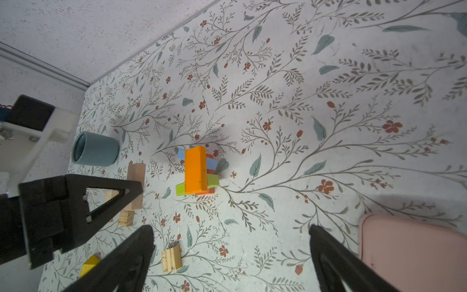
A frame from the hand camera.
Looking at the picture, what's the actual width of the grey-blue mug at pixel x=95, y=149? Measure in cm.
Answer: about 7.4 cm
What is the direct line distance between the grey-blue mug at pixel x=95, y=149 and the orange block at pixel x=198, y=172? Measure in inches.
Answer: about 13.1 in
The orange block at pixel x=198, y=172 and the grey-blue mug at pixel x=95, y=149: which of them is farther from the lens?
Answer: the grey-blue mug
